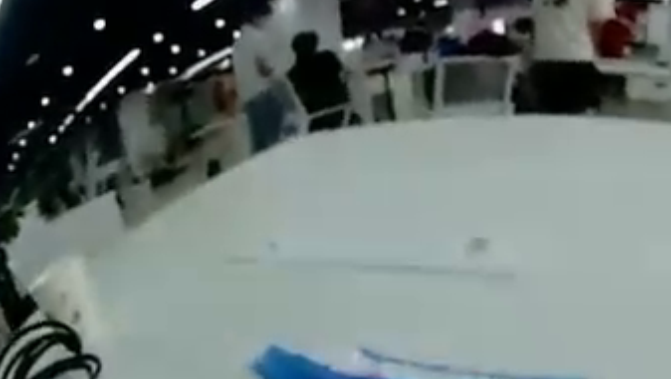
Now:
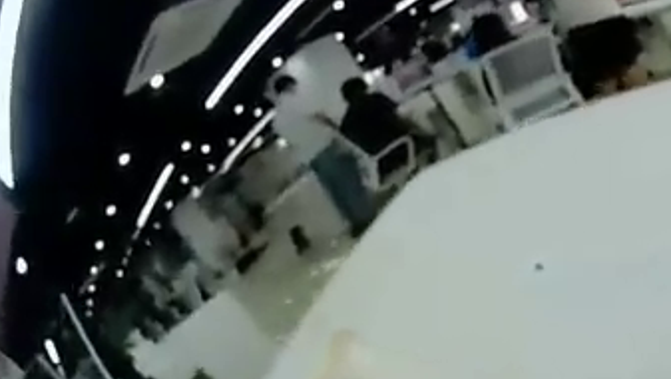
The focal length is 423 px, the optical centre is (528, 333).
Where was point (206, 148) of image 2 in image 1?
[175, 49]
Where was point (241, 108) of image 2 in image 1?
[222, 23]
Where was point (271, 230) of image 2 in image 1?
[197, 155]
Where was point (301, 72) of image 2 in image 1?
[288, 12]
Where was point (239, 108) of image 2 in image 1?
[221, 22]
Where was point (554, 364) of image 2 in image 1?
[200, 351]
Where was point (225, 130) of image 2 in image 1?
[200, 39]
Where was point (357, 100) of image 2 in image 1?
[304, 55]
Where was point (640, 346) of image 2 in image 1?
hidden
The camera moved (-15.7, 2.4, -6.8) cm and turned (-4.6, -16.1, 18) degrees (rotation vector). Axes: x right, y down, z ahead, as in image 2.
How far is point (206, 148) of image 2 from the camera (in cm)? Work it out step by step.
Match in image 1: (175, 49)
Lens distortion: too large to triangulate
Depth ≈ 386.8 cm
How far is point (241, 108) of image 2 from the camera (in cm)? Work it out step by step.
Match in image 1: (222, 23)
Lens distortion: too large to triangulate
Depth ≈ 387.0 cm
